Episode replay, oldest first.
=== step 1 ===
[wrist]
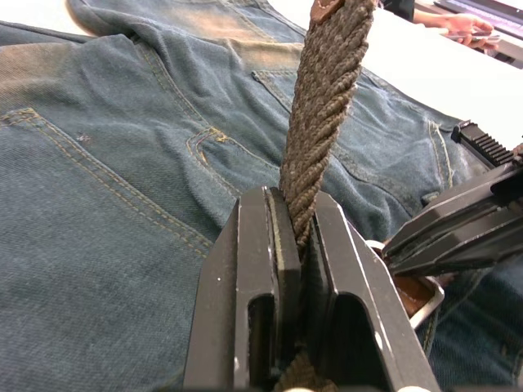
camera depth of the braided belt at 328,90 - 7.0 cm
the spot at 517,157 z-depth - 14.5 cm
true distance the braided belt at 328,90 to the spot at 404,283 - 11.2 cm
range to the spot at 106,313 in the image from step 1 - 12.7 cm
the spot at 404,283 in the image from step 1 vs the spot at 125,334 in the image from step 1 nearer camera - The spot at 125,334 in the image from step 1
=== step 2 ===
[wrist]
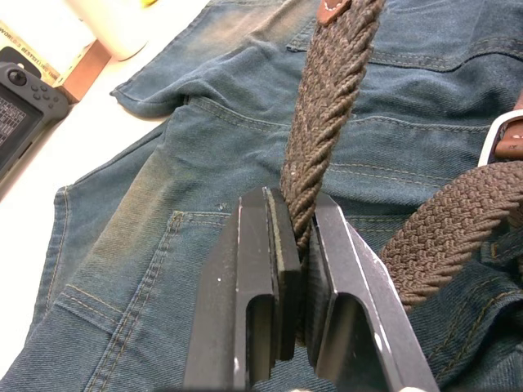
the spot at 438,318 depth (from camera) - 13.1 cm
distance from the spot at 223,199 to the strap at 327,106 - 17.4 cm
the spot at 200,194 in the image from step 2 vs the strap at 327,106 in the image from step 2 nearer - The strap at 327,106 in the image from step 2
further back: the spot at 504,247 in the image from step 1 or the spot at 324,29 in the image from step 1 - The spot at 504,247 in the image from step 1
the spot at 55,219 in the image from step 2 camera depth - 34.9 cm
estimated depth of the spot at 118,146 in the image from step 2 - 38.3 cm
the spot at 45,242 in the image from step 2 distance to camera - 34.6 cm
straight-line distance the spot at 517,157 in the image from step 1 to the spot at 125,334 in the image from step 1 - 18.5 cm
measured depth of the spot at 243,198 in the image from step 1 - 7.8 cm
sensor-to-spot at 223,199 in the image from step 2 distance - 24.2 cm
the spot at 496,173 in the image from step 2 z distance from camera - 11.6 cm
